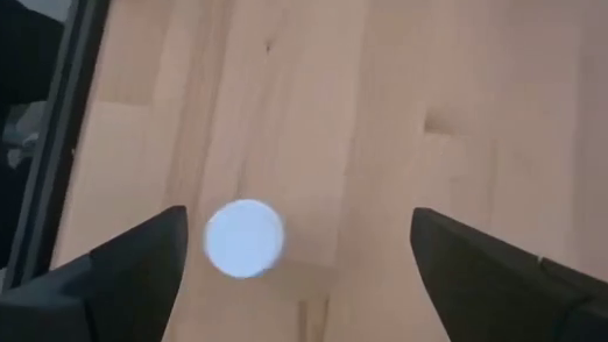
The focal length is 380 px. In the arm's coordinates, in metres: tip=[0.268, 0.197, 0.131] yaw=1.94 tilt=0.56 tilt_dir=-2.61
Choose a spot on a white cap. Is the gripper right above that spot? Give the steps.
White cap: at (244, 233)
Where the gripper would land: (301, 230)
Offset right in the picture ≈ -0.028 m
Offset up in the picture ≈ -0.002 m
Picture right, in the arm's axes = (cos(yaw), sin(yaw)) = (cos(1.94), sin(1.94)) = (-0.361, 0.933)
Picture up, in the arm's axes = (-sin(yaw), cos(yaw)) = (-0.933, -0.361)
Move = offset right × picture right + offset up × picture up = -0.028 × (-0.361, 0.933) + (-0.002) × (-0.933, -0.361) = (0.012, -0.025) m
Goal = tip + move = (0.268, 0.197) + (0.012, -0.025) = (0.280, 0.172) m
Length of the move = √(0.012² + (-0.025)²) = 0.028 m
Lined up (within 0.02 m)? 0.028 ≥ 0.02, so no
